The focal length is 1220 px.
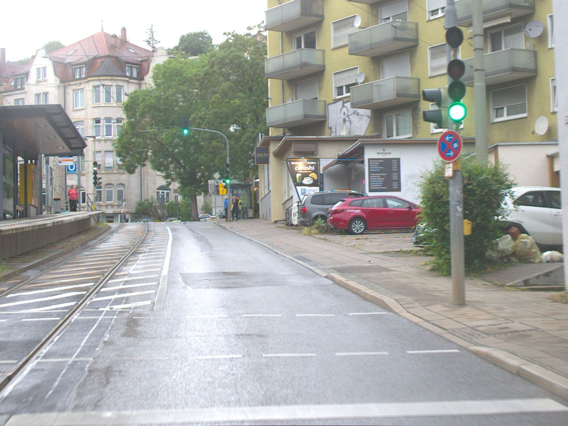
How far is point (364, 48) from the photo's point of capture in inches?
2431

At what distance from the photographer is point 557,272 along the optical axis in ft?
64.5

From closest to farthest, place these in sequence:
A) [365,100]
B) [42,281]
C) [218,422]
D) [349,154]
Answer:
1. [218,422]
2. [42,281]
3. [349,154]
4. [365,100]

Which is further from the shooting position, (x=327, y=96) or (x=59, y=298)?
(x=327, y=96)

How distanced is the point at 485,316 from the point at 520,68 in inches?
1560

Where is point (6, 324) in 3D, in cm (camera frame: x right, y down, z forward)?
(-332, 133, 1462)

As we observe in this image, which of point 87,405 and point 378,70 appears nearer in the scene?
point 87,405

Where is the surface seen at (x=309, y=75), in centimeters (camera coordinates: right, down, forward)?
(145, -773, 6889)

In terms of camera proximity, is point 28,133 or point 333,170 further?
point 333,170

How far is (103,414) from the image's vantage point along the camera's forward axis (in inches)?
336

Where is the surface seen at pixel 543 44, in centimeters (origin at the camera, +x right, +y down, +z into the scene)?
(1138, -734, 5318)

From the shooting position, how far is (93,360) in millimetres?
11420

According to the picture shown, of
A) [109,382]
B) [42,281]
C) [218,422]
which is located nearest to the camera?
[218,422]

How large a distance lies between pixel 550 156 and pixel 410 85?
18035 mm

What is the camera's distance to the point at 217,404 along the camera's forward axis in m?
8.87

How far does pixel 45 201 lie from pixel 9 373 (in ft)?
123

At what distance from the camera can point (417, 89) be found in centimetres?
5920

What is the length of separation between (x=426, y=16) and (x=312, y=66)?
335 inches

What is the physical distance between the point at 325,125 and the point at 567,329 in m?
55.2

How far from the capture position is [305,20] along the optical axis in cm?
6762

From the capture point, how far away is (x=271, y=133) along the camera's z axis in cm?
7277

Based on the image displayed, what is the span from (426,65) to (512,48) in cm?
771

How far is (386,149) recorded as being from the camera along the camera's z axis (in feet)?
183
